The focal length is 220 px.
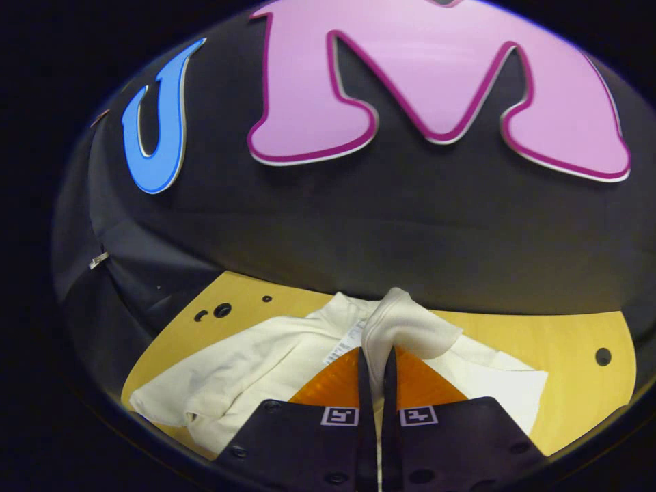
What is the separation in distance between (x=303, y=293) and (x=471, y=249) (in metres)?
0.380

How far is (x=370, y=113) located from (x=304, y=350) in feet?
1.285

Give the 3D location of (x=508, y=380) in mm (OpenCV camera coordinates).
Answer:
(259, 238, 185)

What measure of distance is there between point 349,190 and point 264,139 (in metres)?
0.110

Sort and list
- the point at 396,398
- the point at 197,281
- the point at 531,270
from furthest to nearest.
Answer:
the point at 197,281, the point at 531,270, the point at 396,398

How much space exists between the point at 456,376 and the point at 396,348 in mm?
220

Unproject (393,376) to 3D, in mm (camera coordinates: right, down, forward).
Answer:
(29, 74, 88)

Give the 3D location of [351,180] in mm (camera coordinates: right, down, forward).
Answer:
(22, -75, 211)

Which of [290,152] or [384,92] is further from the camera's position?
[290,152]

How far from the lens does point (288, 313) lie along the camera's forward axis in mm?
456

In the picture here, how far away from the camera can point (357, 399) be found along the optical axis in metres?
0.069

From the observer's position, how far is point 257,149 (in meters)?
0.205

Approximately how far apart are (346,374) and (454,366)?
26.3cm

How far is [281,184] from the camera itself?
0.246 m

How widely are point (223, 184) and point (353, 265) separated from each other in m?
0.241

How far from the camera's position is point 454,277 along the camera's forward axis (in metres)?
0.277

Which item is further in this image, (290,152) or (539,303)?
(539,303)

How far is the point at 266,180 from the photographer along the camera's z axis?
0.249m

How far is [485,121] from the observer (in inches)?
4.48

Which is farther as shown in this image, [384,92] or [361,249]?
[361,249]

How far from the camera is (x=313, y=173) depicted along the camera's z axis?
219mm

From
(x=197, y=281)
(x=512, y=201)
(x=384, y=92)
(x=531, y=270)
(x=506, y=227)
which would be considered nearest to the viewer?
(x=384, y=92)

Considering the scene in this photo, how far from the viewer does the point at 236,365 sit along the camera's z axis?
0.325 meters
